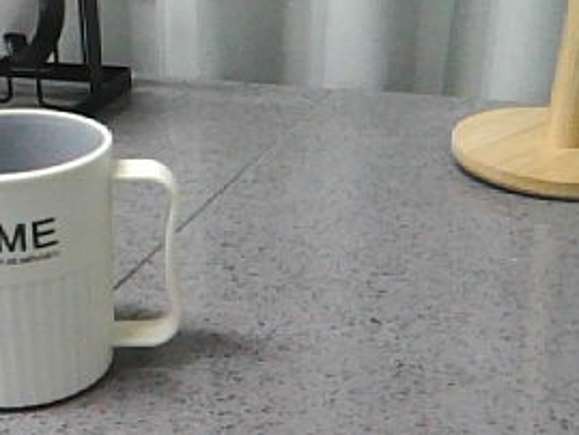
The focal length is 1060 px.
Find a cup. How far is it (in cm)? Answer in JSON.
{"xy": [3, 192], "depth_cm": 36.0}
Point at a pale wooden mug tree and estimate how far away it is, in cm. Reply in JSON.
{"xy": [562, 149], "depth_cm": 61.3}
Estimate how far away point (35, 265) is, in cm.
37.6
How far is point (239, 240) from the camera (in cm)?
54.5
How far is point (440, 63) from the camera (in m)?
0.80
